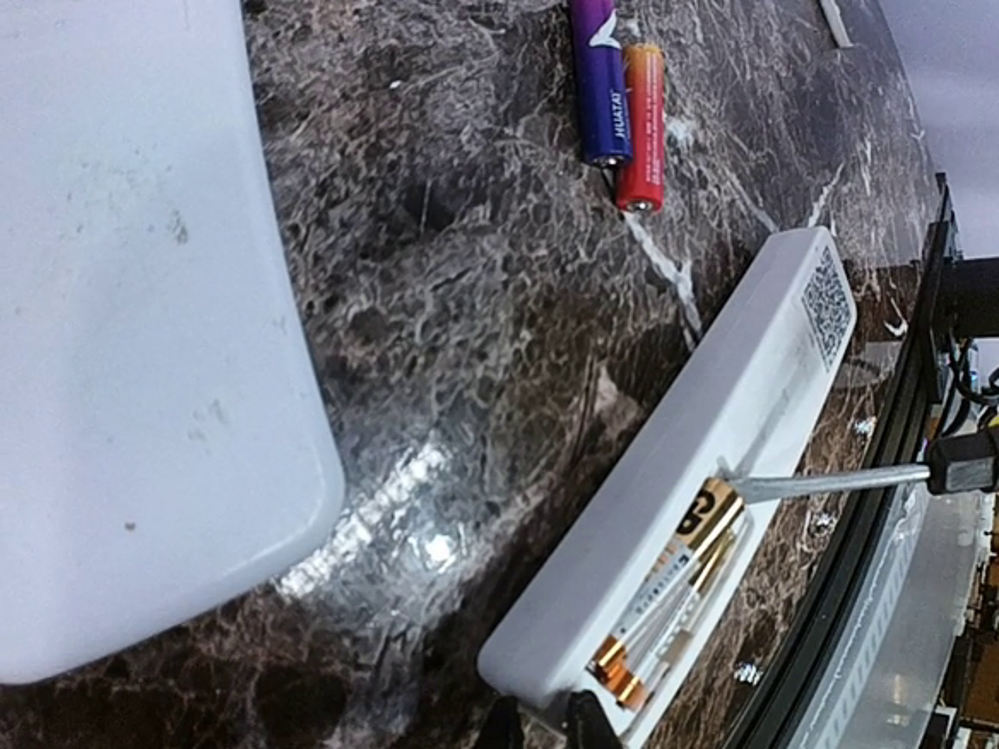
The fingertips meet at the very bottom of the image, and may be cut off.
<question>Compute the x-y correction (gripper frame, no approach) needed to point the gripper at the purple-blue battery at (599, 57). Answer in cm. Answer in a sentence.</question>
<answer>The alignment correction needed for the purple-blue battery at (599, 57) in the gripper's own frame is 1.1 centimetres to the right and 11.0 centimetres up.</answer>
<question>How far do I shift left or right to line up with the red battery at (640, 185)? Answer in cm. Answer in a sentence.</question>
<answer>Laterally, the red battery at (640, 185) lies away from the gripper tips by 2.0 centimetres to the right.</answer>
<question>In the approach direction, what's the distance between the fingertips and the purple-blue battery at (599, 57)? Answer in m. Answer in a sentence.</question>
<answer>Moving straight along its axis, the tool tip reaches the level of the purple-blue battery at (599, 57) after 0.067 metres.</answer>
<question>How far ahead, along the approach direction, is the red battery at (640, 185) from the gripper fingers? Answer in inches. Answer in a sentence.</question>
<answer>Along where the gripper points, the separation between its tips and the red battery at (640, 185) is 2.5 inches.</answer>
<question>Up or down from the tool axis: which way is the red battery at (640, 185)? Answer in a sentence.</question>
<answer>In the gripper frame, pointing straight at the red battery at (640, 185) requires the gripper to move up.</answer>
